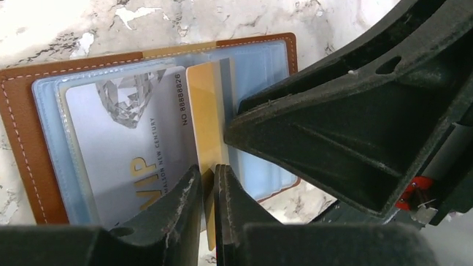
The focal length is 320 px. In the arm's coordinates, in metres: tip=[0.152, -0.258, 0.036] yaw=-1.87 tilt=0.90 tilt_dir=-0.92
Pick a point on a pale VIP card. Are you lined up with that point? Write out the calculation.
Pale VIP card: at (129, 109)
Where the gripper would land if it went straight down: (183, 160)
Gap right in the image ≈ -0.031 m
Gap up in the image ≈ 0.029 m
Image right, in the arm's axes = (cos(yaw), sin(yaw)) = (cos(-1.87), sin(-1.87)) = (-0.295, -0.956)
Image up, in the arm's axes = (-sin(yaw), cos(yaw)) = (0.956, -0.295)
Move = gap right * image right + gap up * image up = -0.031 * (-0.295, -0.956) + 0.029 * (0.956, -0.295) = (0.037, 0.021) m
Goal = tip + move = (0.152, -0.258) + (0.037, 0.021) = (0.189, -0.237) m
Distance to move = sqrt(0.037^2 + 0.021^2) = 0.043 m
Lined up (within 0.02 m)? 0.043 >= 0.02, so no
